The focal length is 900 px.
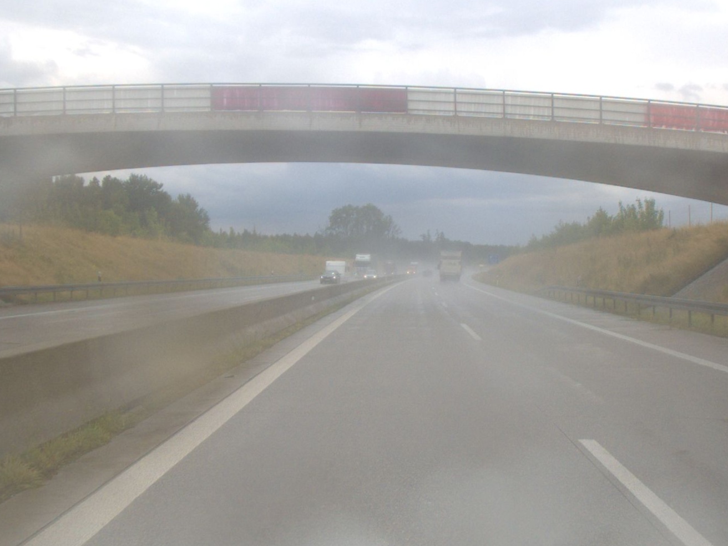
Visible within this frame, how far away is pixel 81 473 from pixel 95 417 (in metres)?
0.85

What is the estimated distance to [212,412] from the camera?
31.6 ft

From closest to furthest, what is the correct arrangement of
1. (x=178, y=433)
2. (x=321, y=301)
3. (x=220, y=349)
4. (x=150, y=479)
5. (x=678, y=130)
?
(x=150, y=479) → (x=178, y=433) → (x=220, y=349) → (x=321, y=301) → (x=678, y=130)

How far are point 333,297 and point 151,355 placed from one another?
19.0 metres

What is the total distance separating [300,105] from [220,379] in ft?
81.2

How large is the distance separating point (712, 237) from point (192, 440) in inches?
1648

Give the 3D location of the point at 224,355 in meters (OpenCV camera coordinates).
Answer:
(-2.22, 1.26, 14.50)

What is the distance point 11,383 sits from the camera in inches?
291

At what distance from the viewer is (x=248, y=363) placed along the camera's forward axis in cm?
1488

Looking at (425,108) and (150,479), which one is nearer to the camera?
(150,479)

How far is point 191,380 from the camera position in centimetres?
1254

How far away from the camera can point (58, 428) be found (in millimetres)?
7680

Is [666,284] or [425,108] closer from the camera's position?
[425,108]

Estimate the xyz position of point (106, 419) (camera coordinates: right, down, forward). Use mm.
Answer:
(-2379, 1296, 8507)

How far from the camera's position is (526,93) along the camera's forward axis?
36.1m

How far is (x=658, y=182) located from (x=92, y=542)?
36.2 meters

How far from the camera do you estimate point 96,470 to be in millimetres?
7484

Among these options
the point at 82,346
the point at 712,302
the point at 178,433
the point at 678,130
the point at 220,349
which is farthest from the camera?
the point at 678,130

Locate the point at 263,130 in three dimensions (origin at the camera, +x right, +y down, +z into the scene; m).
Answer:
(-4.04, -5.49, 36.54)

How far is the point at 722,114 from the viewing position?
3593 centimetres

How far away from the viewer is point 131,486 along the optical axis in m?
6.38

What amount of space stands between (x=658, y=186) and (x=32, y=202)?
3661cm
